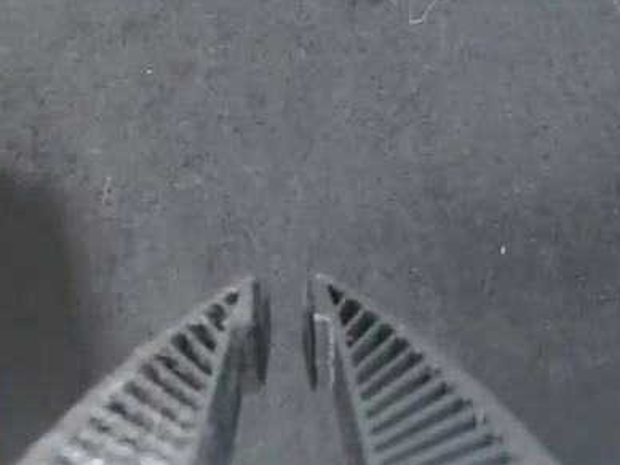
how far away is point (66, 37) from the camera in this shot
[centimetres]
21.3 cm
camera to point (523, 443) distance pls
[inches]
3.8 in
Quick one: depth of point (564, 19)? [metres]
0.188 m
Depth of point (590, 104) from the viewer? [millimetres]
182 mm
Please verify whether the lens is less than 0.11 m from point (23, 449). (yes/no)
No
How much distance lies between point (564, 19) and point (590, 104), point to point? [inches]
1.0 in
